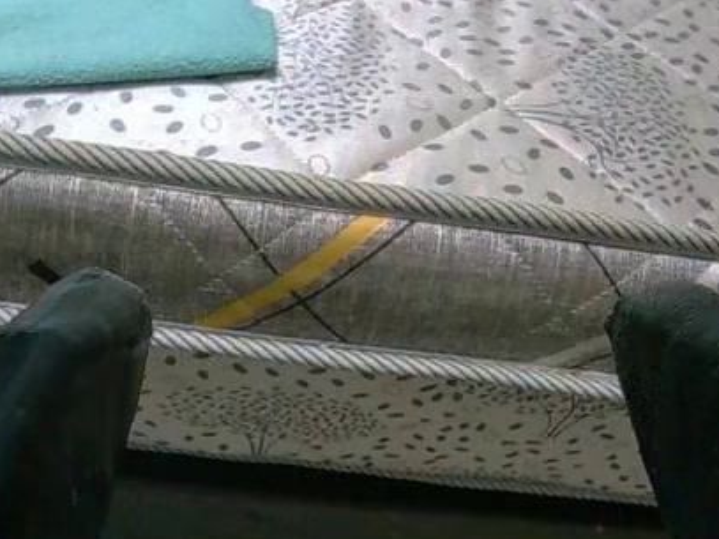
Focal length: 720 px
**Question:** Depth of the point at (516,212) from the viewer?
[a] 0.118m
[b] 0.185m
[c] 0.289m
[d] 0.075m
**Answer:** c

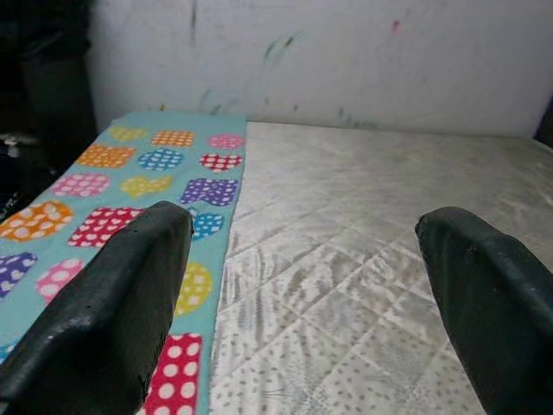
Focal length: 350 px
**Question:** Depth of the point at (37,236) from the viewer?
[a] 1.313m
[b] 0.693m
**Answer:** b

